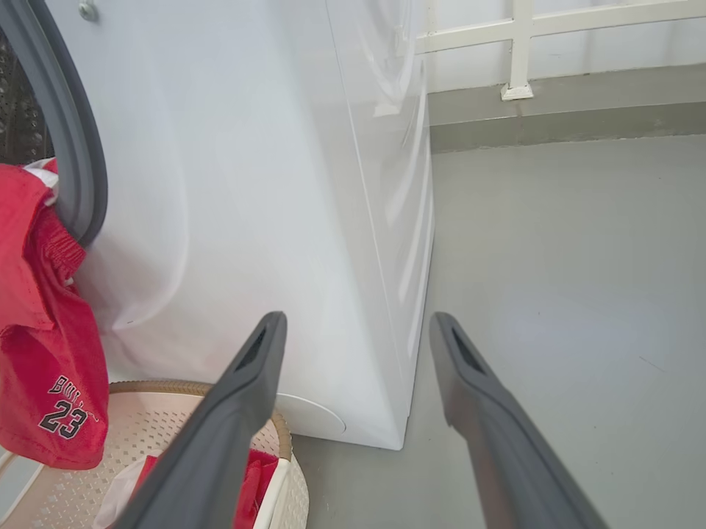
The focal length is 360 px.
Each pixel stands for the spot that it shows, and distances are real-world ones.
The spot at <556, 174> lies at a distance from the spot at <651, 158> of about 21.0 centimeters.
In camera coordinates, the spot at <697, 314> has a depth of 50.6 centimeters.
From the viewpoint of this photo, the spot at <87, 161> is 23.9 centimeters away.
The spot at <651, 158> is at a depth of 82.5 centimeters.
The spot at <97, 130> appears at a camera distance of 22.4 centimeters.
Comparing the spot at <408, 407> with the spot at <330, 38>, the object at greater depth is the spot at <408, 407>.
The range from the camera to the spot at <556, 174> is 84.9 centimeters.
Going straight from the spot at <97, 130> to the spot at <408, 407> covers 41.5 centimeters.
